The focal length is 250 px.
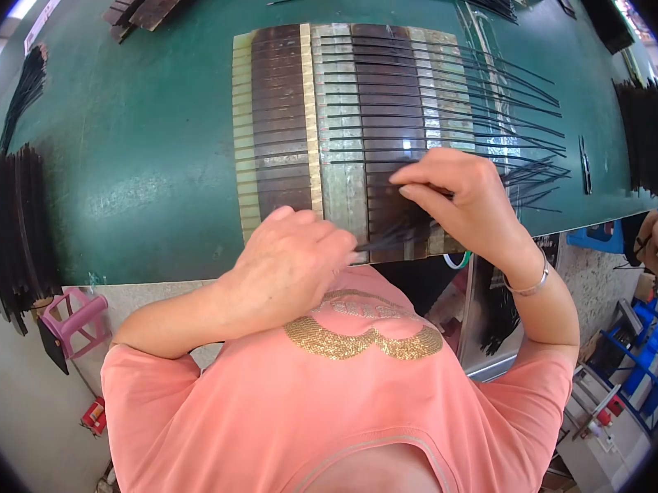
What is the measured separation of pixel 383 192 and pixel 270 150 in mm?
119

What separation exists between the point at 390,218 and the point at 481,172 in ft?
0.381

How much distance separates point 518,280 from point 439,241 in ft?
0.338

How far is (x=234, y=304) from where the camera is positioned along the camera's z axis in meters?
0.185

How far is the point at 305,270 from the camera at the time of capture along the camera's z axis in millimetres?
177

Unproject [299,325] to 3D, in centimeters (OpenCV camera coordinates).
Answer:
(-2.5, 6.9, 21.2)

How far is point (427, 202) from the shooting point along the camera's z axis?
19.6 cm

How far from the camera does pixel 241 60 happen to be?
0.668 feet

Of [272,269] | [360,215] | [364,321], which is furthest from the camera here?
[360,215]

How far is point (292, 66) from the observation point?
0.673 feet

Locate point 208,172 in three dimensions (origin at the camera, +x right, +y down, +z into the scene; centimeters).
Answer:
(-12.9, -7.9, 24.1)

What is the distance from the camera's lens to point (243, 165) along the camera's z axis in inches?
9.23

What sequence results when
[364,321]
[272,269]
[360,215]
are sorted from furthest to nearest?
1. [360,215]
2. [364,321]
3. [272,269]

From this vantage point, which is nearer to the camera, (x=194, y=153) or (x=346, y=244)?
(x=346, y=244)

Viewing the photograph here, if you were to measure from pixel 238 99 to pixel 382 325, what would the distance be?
267mm

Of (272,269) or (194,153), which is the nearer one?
(272,269)

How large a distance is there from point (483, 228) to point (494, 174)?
4.3 cm

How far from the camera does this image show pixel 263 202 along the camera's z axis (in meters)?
0.242

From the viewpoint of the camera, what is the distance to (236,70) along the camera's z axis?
20.8 centimetres

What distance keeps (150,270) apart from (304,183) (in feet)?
0.735

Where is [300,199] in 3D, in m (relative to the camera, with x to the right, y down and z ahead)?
(-0.028, -0.046, 0.243)

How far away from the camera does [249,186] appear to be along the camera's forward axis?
0.240 metres
